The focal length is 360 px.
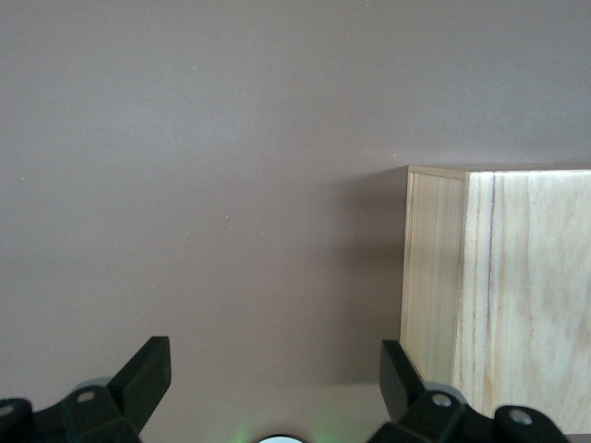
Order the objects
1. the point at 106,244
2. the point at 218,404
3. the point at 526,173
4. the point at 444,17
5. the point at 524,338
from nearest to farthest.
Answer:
1. the point at 526,173
2. the point at 524,338
3. the point at 444,17
4. the point at 106,244
5. the point at 218,404

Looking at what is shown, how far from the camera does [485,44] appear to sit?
1.867 ft

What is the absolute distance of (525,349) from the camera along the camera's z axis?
0.440 metres

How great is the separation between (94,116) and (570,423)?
81.9 centimetres

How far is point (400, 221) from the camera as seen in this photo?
62.0cm

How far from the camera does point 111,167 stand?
23.34 inches

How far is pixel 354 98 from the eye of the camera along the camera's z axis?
580 mm

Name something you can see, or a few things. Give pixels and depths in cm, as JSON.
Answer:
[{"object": "box", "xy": [499, 295], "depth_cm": 42.5}]

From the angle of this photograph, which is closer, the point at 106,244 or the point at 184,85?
the point at 184,85

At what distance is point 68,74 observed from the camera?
56.4cm

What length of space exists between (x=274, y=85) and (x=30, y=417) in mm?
551

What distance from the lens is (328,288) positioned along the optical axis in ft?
2.100

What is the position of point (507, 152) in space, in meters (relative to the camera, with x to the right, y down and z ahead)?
(0.355, -0.123, 0.602)

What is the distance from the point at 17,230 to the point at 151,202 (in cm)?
23.9

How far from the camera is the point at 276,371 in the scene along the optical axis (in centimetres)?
66.9

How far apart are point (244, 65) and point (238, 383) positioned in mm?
562

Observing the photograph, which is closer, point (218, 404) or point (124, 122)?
point (124, 122)

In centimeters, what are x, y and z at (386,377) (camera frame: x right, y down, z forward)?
(3.7, 6.3, 14.8)
